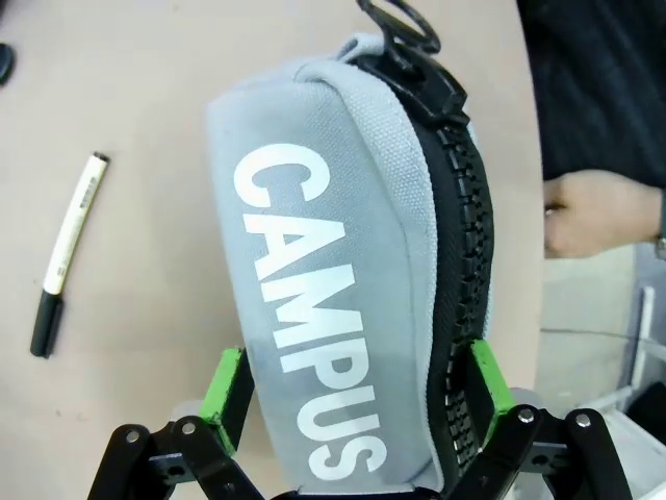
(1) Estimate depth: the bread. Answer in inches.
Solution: I can't find the bread in this picture.
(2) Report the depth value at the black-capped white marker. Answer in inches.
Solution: The camera is 7.1 inches from the black-capped white marker.
